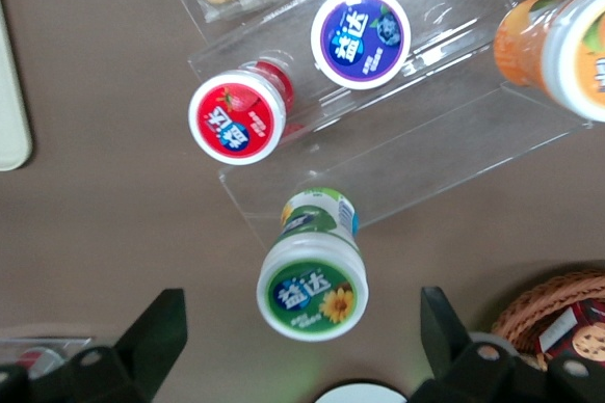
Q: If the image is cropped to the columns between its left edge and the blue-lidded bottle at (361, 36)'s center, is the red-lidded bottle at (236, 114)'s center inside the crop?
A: yes
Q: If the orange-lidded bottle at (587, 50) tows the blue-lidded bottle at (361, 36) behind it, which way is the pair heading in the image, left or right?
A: right
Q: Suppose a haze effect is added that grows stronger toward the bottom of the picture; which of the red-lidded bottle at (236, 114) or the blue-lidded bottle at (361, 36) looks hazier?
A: the red-lidded bottle
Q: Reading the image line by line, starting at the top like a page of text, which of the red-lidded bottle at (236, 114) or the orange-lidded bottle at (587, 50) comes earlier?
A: the orange-lidded bottle
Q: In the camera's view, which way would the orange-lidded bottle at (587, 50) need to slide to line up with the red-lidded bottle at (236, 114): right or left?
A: left
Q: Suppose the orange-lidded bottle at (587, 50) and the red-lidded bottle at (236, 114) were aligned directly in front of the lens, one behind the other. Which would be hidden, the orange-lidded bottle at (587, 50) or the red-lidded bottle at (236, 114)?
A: the red-lidded bottle
